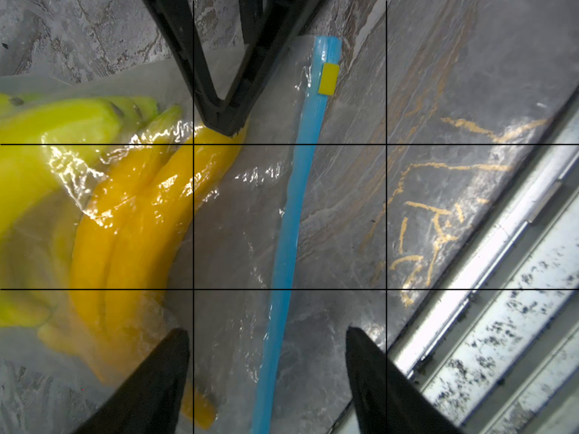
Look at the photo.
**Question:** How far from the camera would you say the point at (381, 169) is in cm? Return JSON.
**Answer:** {"estimate_cm": 14.0}

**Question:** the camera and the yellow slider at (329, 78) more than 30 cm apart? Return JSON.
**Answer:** {"estimate": false}

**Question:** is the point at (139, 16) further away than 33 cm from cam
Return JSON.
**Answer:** {"estimate": false}

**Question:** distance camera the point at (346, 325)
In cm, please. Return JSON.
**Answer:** {"estimate_cm": 15.1}

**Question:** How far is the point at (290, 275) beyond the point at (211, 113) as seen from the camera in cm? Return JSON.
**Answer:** {"estimate_cm": 4.3}

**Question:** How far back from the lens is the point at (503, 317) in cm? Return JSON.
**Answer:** {"estimate_cm": 13.3}

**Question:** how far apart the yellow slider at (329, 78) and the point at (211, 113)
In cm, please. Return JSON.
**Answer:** {"estimate_cm": 7.1}

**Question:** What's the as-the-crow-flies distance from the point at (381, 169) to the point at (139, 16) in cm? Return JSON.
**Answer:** {"estimate_cm": 20.1}

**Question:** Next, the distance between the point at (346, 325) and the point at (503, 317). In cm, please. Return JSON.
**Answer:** {"estimate_cm": 7.4}

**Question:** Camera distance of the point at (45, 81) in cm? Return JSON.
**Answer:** {"estimate_cm": 19.4}

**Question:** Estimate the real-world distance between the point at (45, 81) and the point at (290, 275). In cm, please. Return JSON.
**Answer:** {"estimate_cm": 26.4}

